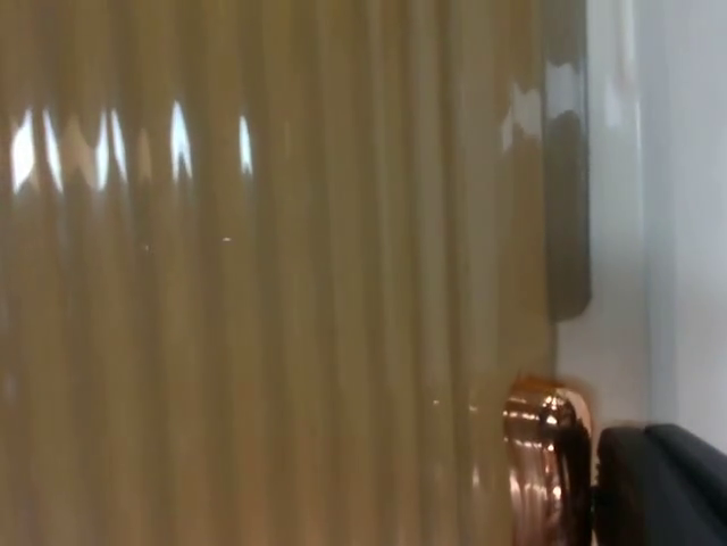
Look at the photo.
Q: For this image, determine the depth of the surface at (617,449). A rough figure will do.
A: 121 millimetres
